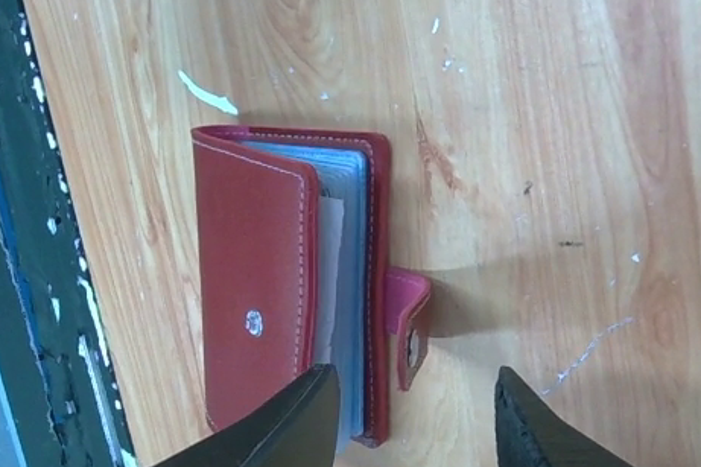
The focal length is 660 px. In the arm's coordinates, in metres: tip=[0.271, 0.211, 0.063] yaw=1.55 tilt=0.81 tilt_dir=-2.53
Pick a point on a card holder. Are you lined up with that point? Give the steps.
Card holder: pixel (256, 184)
Where the gripper would land if lowered straight down: (502, 329)
Offset right in the image ≈ -0.064 m
Offset up in the image ≈ 0.040 m
Image right, in the arm's axes = (cos(yaw), sin(yaw)) = (cos(1.55), sin(1.55)) = (0.021, 1.000)
Image up, in the arm's axes = (-sin(yaw), cos(yaw)) = (-1.000, 0.021)
Move = offset right * image right + offset up * image up = -0.064 * (0.021, 1.000) + 0.040 * (-1.000, 0.021) = (-0.041, -0.063) m
New position = tip + move = (0.271, 0.211) + (-0.041, -0.063) = (0.230, 0.148) m
Distance to move = sqrt((-0.041)^2 + (-0.063)^2) = 0.075 m
Lined up (within 0.02 m)? 0.075 >= 0.02, so no
